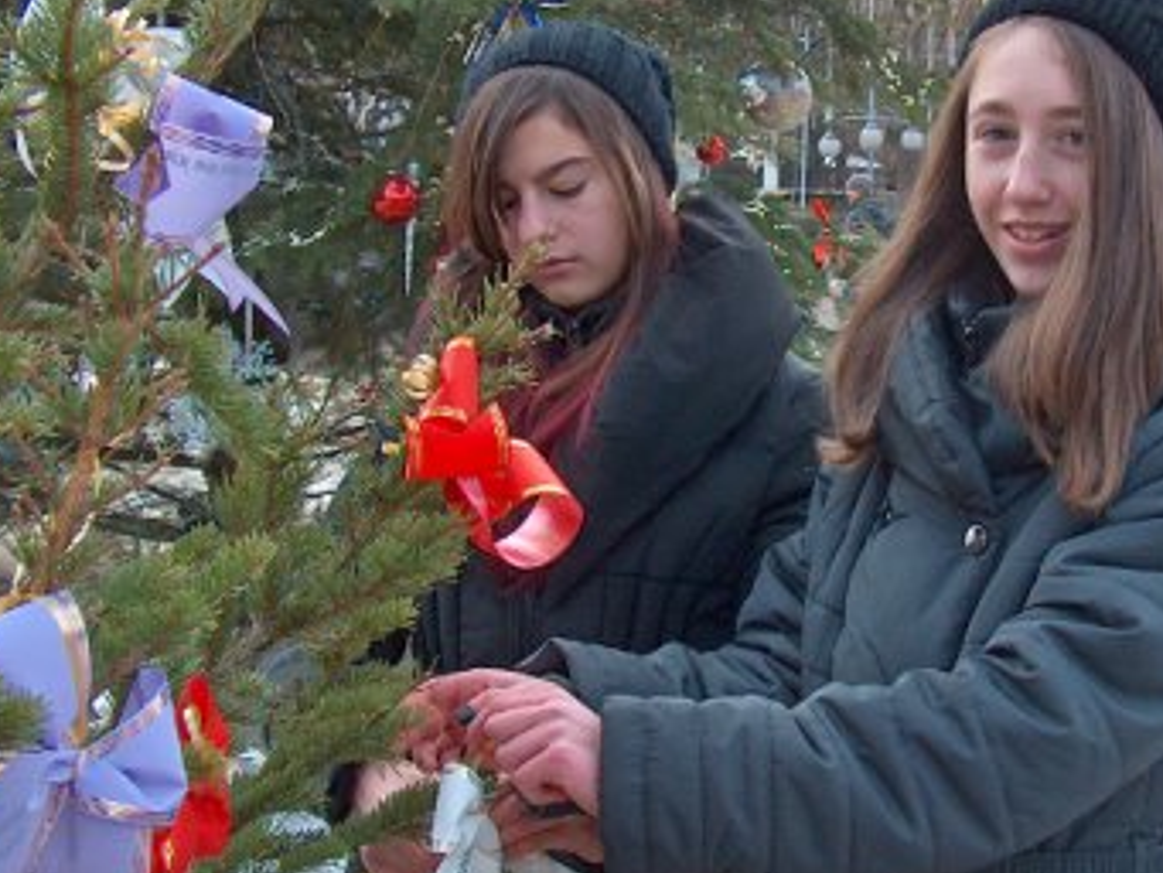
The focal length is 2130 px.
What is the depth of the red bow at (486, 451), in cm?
144.4
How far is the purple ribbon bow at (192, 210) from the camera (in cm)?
151.5
